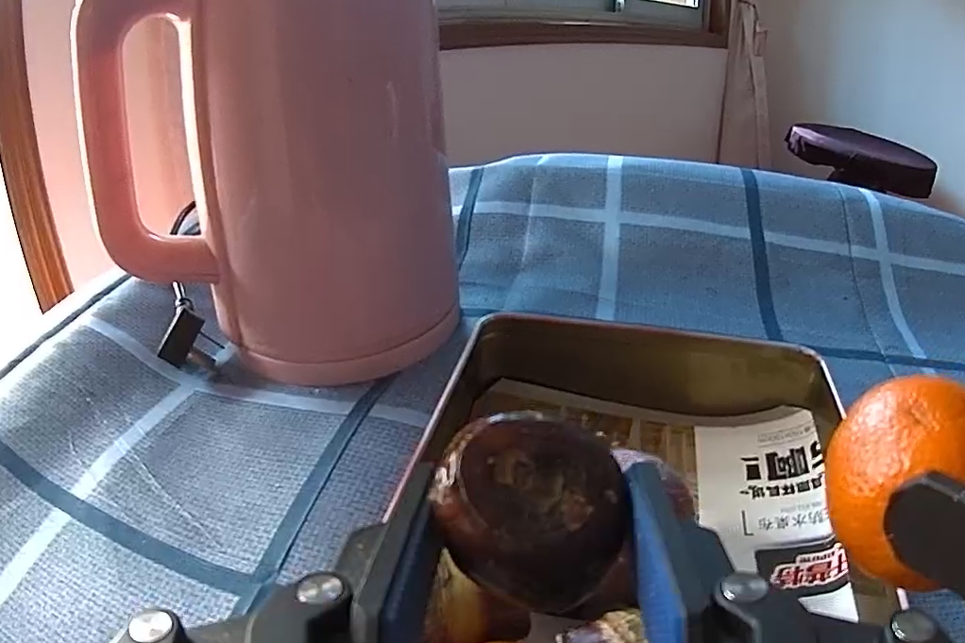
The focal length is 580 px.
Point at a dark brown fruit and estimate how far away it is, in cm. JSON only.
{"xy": [532, 510], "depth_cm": 10.1}
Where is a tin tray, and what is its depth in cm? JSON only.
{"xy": [821, 385], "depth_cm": 22.1}
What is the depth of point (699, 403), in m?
0.256
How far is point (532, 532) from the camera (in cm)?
9.9
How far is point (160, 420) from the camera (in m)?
0.238
